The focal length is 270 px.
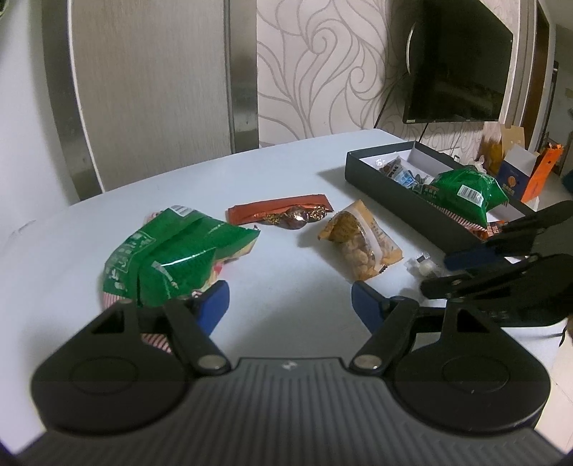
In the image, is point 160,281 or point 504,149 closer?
point 160,281

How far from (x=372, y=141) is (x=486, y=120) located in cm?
96.5

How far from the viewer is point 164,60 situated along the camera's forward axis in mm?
350

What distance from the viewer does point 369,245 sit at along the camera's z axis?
21.9 cm

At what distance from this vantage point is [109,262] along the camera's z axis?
0.17 meters

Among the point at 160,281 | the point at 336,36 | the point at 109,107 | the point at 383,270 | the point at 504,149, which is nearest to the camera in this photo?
the point at 160,281

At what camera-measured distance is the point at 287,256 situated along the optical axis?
9.97 inches

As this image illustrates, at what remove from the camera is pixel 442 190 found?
0.867ft

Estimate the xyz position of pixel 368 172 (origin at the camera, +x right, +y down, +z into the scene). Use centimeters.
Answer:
(10.2, -6.4, 33.0)

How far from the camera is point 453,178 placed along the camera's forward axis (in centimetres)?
26.6

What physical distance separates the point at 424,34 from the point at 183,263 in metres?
0.78

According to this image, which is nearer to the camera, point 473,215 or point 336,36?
point 473,215

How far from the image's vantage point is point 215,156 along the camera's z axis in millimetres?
503

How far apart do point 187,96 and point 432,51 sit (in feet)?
2.21

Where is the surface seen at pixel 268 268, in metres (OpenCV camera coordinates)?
(-0.020, 0.042, 0.239)

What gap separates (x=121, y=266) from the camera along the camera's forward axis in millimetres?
165

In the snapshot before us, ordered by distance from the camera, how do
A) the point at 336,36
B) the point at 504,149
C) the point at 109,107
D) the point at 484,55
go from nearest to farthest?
the point at 109,107
the point at 336,36
the point at 484,55
the point at 504,149

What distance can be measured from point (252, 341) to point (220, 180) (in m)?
0.25

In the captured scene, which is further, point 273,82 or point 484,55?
point 484,55

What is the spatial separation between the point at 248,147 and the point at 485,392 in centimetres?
53.4

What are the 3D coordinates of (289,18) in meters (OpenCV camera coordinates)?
(0.000, -0.436, 0.447)

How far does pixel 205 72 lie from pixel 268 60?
0.16m

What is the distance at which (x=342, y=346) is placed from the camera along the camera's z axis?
0.18 m
